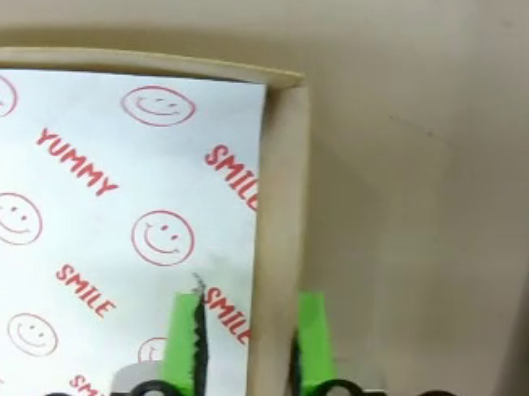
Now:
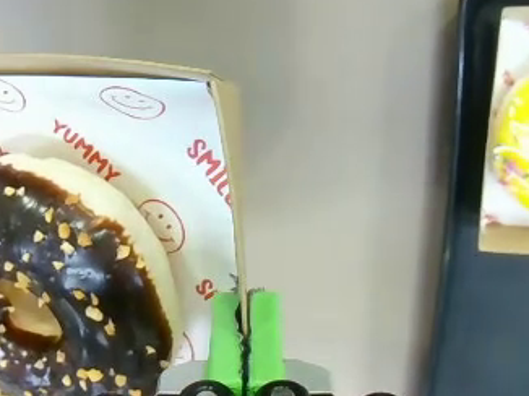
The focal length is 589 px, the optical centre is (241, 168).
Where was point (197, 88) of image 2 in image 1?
moved
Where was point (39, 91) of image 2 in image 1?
moved
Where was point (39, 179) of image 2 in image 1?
moved
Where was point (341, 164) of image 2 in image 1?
out of view
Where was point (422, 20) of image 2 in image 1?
out of view
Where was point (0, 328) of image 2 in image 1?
out of view
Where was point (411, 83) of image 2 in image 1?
out of view
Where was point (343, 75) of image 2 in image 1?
out of view
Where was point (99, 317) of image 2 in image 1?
out of view
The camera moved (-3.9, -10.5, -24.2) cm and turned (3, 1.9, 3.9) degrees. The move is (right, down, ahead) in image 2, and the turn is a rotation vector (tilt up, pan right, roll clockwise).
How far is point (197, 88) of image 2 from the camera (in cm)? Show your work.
Match in image 1: it moved, so can't triangulate
Estimated depth ≈ 13.5 cm
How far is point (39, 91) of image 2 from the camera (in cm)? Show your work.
Match in image 1: it moved, so can't triangulate
Estimated depth ≈ 13.9 cm
